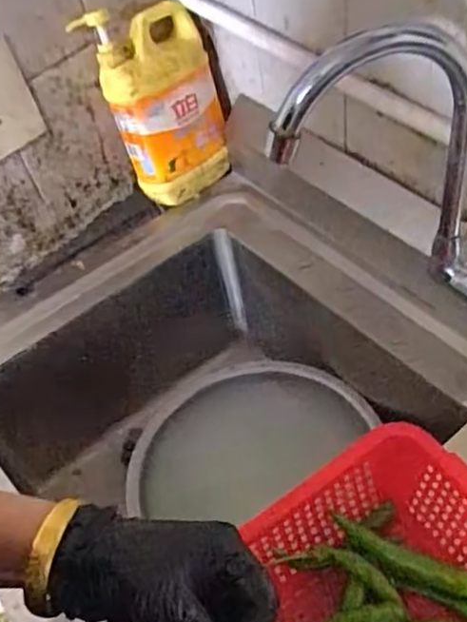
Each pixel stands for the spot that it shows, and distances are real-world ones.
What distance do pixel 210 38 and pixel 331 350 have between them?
0.449 m

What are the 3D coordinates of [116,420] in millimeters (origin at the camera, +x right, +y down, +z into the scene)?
(-167, 162, 937)

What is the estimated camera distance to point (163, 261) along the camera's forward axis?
921 mm

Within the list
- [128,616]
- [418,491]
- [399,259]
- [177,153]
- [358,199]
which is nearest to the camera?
[128,616]

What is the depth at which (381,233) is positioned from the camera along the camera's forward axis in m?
0.776

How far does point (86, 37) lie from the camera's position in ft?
2.804

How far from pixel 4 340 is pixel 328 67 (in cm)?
59.4

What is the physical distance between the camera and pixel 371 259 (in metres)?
0.786

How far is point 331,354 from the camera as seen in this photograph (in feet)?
2.906

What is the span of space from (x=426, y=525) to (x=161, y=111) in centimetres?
62.7

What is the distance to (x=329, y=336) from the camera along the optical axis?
873 mm

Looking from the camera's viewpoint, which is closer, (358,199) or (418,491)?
(418,491)

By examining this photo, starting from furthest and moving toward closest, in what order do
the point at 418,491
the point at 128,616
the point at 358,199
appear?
the point at 358,199, the point at 418,491, the point at 128,616

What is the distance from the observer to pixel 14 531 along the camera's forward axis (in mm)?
338

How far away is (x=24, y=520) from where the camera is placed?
34.2 cm

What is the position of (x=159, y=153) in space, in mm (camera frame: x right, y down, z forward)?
(-97, -209, 925)

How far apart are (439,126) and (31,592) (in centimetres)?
53.9

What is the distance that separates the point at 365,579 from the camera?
50.3cm

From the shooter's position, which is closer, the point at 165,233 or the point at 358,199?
the point at 358,199

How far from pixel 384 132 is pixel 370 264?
6.04 inches

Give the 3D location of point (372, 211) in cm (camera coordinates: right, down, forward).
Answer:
(18.1, -12.5, 83.1)

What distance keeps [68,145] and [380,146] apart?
43.0 cm

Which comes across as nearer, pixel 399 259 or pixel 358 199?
pixel 399 259
